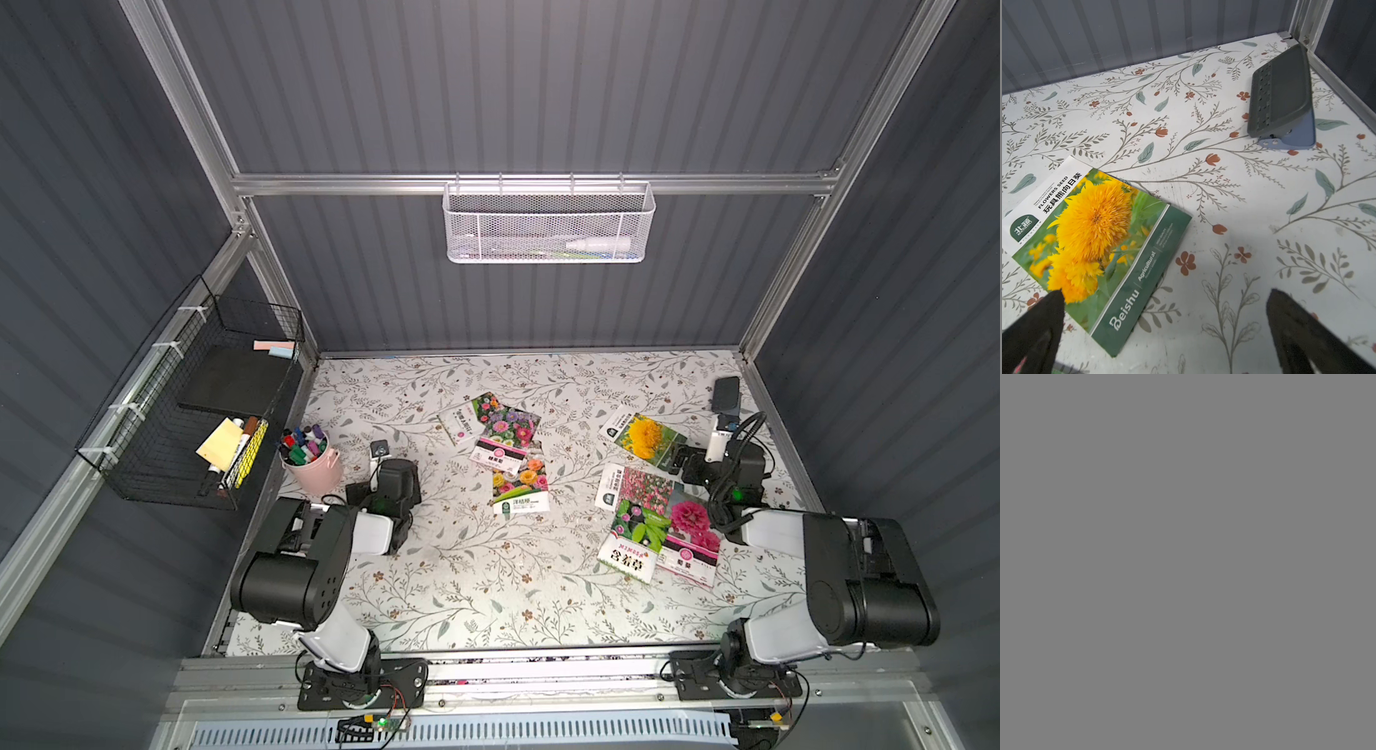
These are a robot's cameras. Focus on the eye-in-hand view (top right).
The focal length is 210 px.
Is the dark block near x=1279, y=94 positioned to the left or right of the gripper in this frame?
Horizontally, the dark block near x=1279, y=94 is offset from the gripper to the right.
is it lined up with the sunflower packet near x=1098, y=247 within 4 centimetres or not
No.
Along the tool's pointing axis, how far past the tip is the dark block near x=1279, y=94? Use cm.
Along the gripper's pointing direction, the dark block near x=1279, y=94 lies ahead of the fingertips by 17.6 centimetres.
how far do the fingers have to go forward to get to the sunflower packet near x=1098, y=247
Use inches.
The approach-axis offset between the TCP and the sunflower packet near x=1098, y=247 is 3.3 inches.
